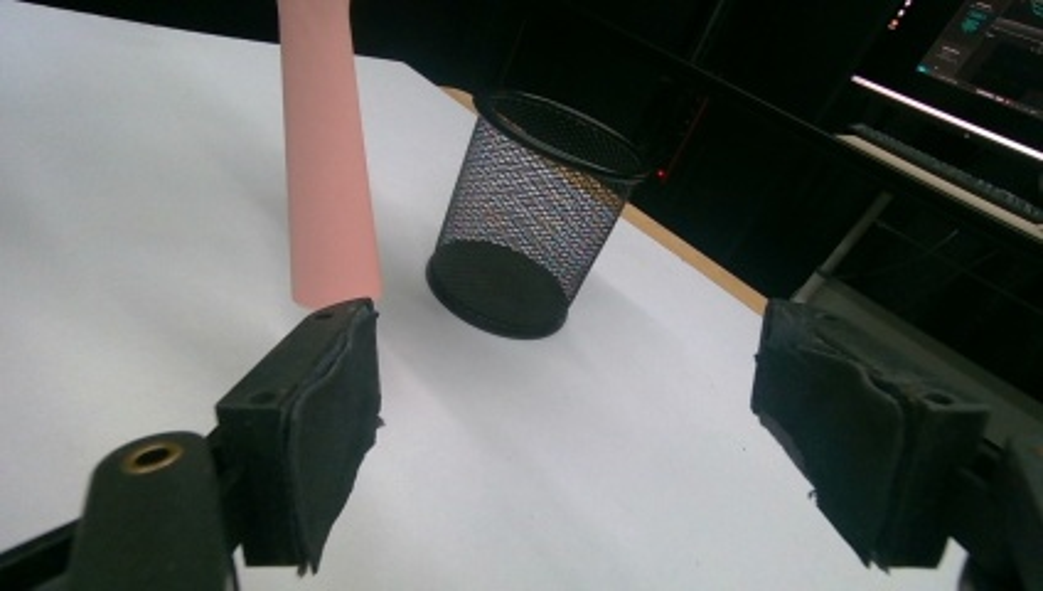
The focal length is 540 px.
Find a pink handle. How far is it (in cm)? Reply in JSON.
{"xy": [335, 259], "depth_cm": 17.6}
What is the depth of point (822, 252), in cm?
154.3
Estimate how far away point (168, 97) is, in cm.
34.3
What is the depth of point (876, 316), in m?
1.493
